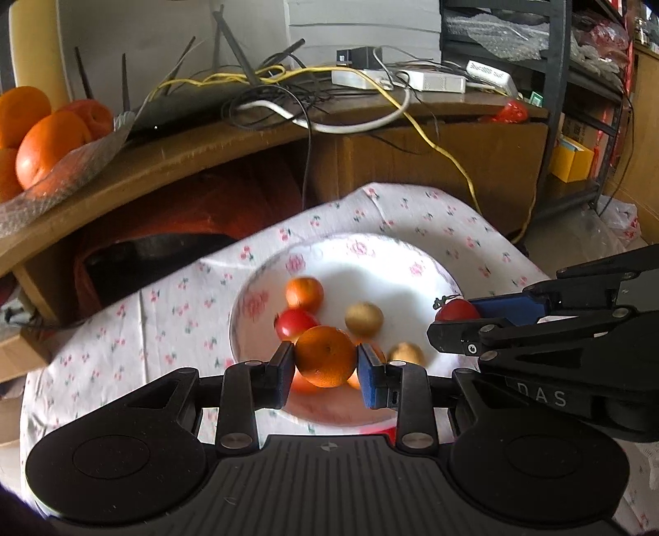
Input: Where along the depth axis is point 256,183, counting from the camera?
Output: ~423 mm
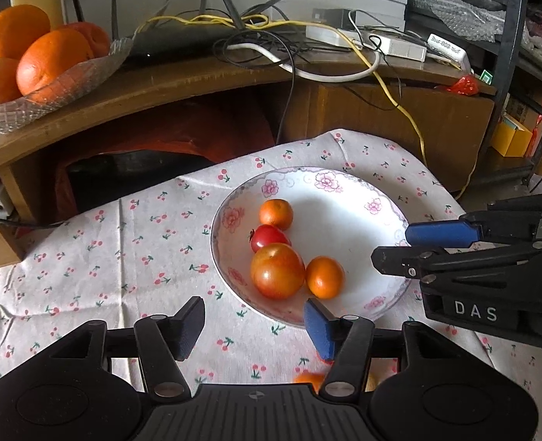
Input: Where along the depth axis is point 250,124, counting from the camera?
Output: ~475 mm
